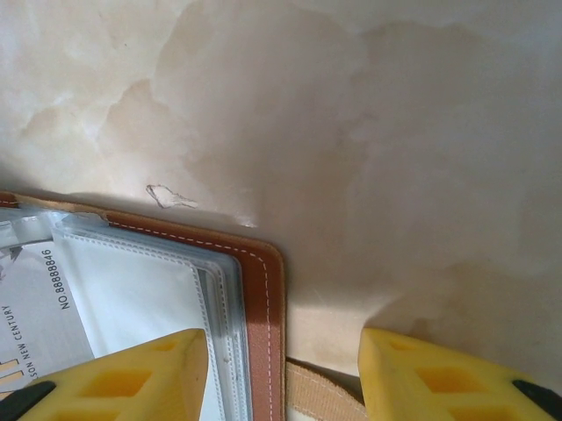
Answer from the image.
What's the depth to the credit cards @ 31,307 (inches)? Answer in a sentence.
From the lens, the credit cards @ 31,307 is about 4.5 in away.
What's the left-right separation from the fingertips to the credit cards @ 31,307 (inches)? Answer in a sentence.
The left/right displacement of the credit cards @ 31,307 relative to the tool tip is 3.3 in left.
